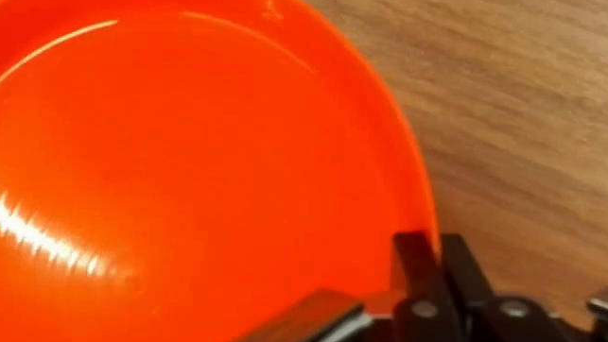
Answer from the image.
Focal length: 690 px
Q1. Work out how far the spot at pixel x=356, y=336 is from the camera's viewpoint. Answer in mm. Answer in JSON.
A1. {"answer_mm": 118}

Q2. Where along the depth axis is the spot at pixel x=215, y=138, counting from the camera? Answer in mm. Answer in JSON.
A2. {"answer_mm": 191}

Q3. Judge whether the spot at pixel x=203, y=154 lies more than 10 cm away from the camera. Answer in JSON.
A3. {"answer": true}

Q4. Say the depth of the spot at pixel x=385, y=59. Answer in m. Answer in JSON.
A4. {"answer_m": 0.214}

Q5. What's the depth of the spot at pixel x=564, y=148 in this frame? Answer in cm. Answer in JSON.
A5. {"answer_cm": 20.2}

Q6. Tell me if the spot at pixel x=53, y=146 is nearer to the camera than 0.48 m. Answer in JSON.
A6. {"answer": true}

